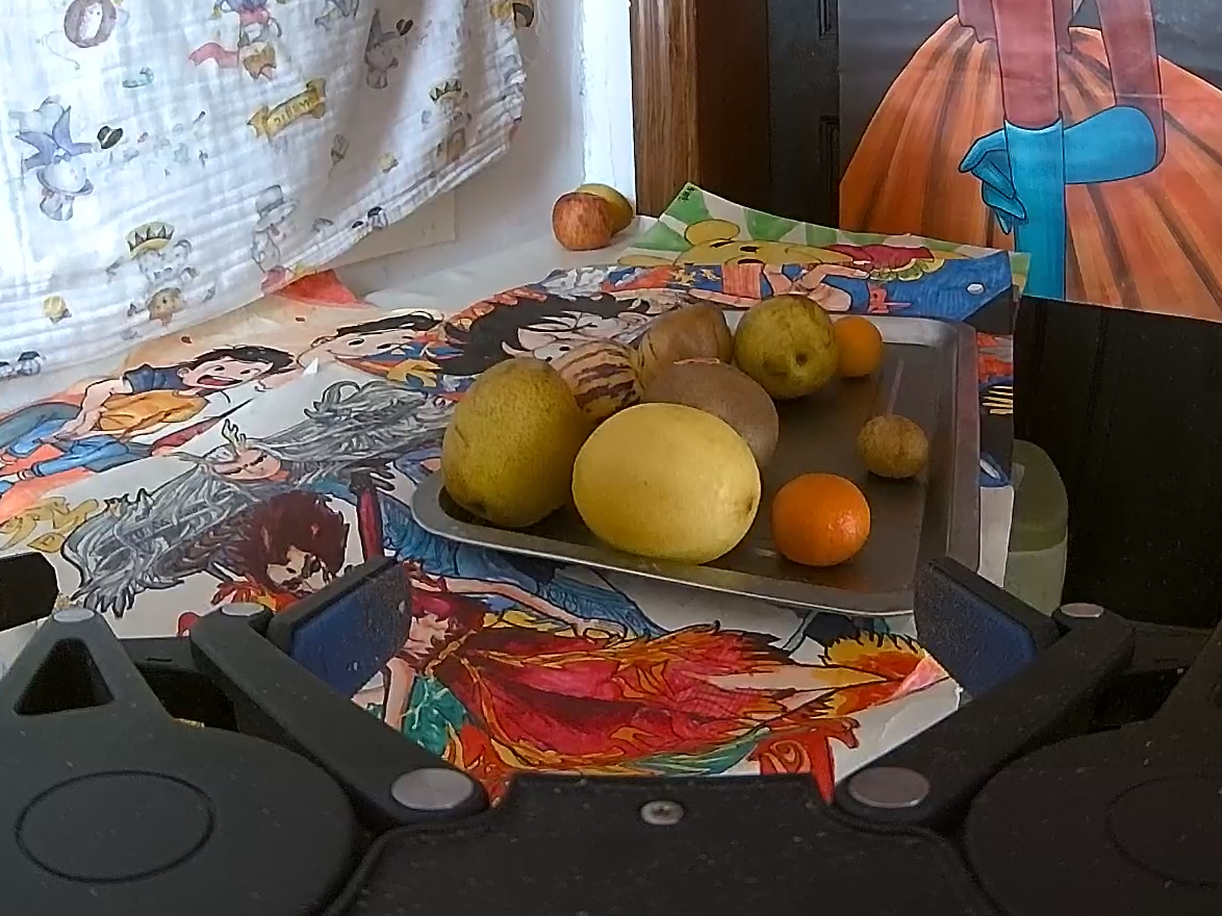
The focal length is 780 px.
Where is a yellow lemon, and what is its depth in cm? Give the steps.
Position in the image: (667, 483)
Opposite edges: (574, 467), (761, 498)
Span in pixels = √((761 - 574)² + (498 - 467)²) = 190 px
Real span ≈ 6.1 cm
Depth = focal length · real span / span in pixels = 780 · 6.1 / 190 = 25.0 cm
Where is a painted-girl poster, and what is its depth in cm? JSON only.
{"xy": [1071, 56], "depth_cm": 77.9}
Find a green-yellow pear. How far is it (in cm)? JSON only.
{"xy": [514, 443], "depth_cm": 26.8}
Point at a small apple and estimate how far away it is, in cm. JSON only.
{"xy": [584, 220], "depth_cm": 75.3}
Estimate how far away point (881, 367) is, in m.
0.420
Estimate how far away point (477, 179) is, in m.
0.727
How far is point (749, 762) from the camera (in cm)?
16.9
